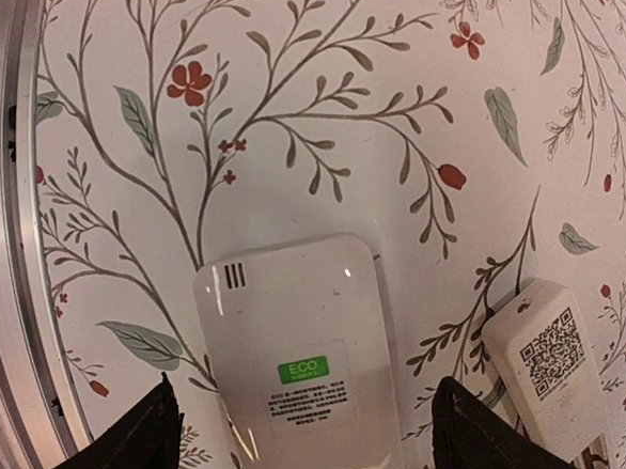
Splitting the image down the middle, would the right piece hold less or more of the QR code than the left piece?

more

Should someone push the QR code leftward, as the camera sees it, to bring it within the gripper's reach?

yes

